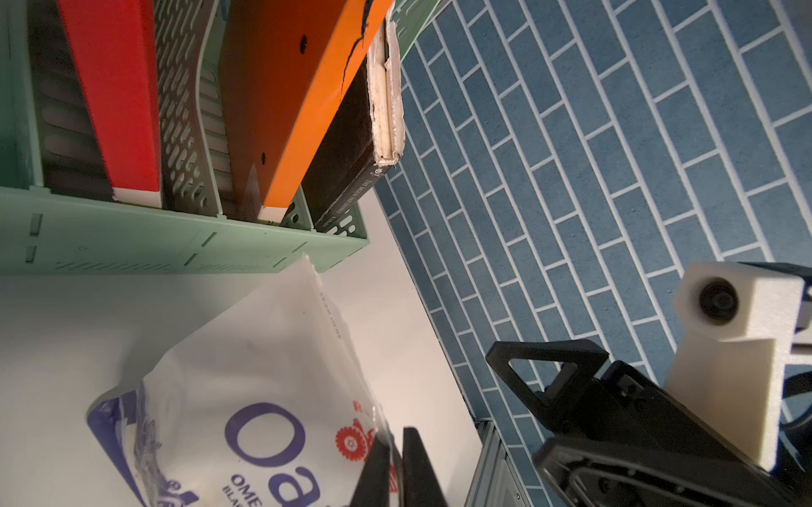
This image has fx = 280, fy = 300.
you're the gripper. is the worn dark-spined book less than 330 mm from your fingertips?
yes
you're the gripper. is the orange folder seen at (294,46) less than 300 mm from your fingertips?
yes
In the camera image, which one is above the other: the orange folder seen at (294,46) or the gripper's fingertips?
the orange folder seen at (294,46)
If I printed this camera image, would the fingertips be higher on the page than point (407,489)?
yes
